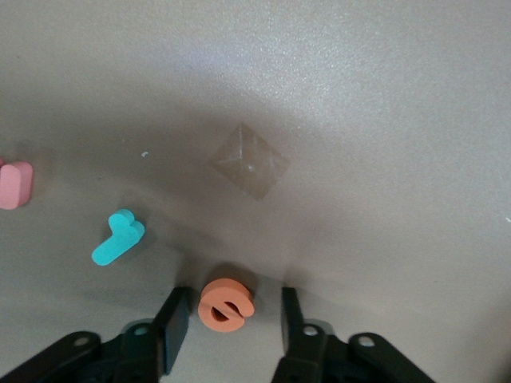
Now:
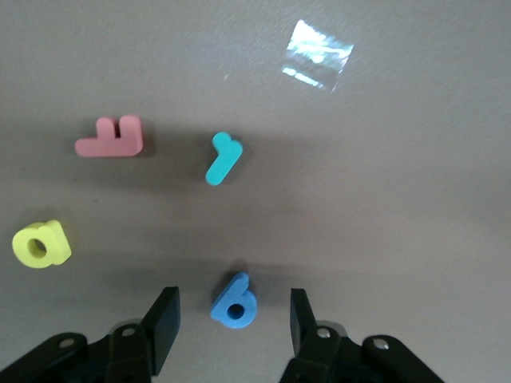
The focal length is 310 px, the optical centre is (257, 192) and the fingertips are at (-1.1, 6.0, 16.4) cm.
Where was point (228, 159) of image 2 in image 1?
[123, 243]
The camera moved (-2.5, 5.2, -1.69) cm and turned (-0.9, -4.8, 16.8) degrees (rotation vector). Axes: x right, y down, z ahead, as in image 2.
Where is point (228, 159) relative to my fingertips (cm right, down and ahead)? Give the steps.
In image 1: (123, 243)
Lens distortion: small
With the camera's turn undone = (123, 243) rotated by (0.9, 4.8, -16.8) degrees = (172, 268)
Parallax in y = 268 - 159 = 109 px
Pixels from centre = 268 - 192 = 76 px
Depth = (focal length · move down - pixels from centre · move ahead) / parallax = (310 · 5.2 - 76 · (-1.69)) / 109 = (1612 - (-128.44)) / 109 = 1740.44 / 109 = 16.0 cm
Right of the camera = (x - centre x) · depth / focal length = (228 - 257) · 16.0 / 310 = -1.5 cm
Down from the camera = (y - centre y) · depth / focal length = (159 - 192) · 16.0 / 310 = -1.7 cm
From the fingertips = (right, down, depth) - fingertips = (-1.5, -1.7, 16.0) - (-1.1, 6.0, 16.4) = (-0.4, -7.7, -0.4) cm
Between the fingers? no
